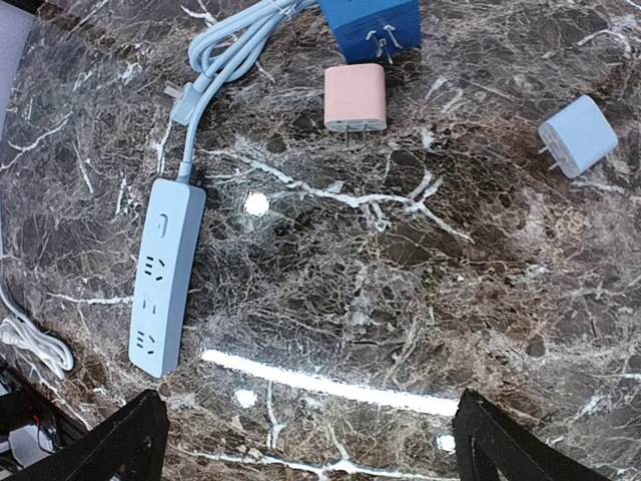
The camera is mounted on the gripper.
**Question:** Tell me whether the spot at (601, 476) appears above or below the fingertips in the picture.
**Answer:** below

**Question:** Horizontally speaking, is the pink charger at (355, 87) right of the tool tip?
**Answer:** yes

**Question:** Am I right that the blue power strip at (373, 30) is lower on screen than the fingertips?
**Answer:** no

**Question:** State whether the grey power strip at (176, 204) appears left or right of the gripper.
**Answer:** left

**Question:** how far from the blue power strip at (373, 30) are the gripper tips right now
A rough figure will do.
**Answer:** ~22 centimeters

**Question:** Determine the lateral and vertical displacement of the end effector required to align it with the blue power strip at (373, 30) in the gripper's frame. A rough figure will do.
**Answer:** 4 centimeters right, 13 centimeters up

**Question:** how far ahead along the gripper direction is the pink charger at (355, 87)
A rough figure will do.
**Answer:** ~18 centimeters

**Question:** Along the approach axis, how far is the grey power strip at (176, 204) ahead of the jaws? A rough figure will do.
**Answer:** ~18 centimeters

